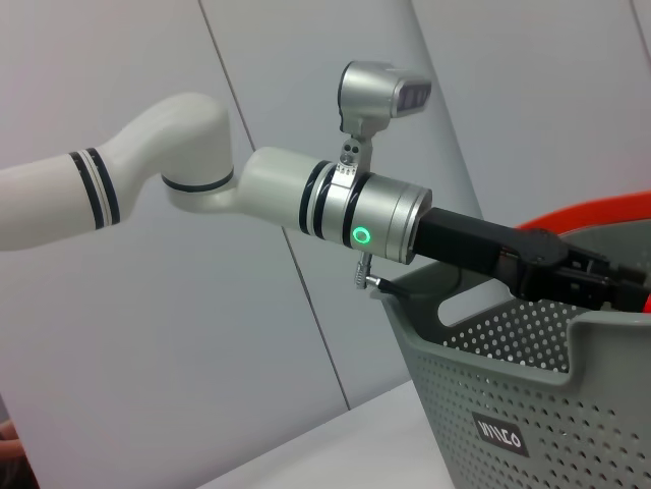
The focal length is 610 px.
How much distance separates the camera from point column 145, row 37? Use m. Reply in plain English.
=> Somewhere near 0.792 m.
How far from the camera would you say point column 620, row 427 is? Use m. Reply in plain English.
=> Estimated at 0.298 m.
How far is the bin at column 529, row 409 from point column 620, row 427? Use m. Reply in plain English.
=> ~0.065 m
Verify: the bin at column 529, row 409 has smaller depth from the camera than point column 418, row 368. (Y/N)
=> Y
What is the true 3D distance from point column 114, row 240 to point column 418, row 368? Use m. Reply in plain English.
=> Approximately 0.459 m.
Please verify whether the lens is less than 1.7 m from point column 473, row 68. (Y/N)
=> Y
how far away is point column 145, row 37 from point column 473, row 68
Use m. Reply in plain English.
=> Roughly 0.425 m.
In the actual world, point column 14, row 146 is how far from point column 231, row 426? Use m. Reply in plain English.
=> Best guess: 0.444 m.
